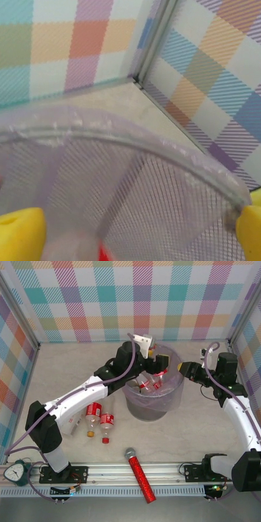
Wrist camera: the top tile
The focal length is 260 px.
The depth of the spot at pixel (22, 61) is 0.503 m.
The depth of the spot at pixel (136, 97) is 0.696 m.
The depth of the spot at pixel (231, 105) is 0.618 m.
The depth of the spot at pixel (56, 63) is 0.560 m.
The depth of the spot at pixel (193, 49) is 0.644 m.
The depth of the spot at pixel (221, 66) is 0.604 m.
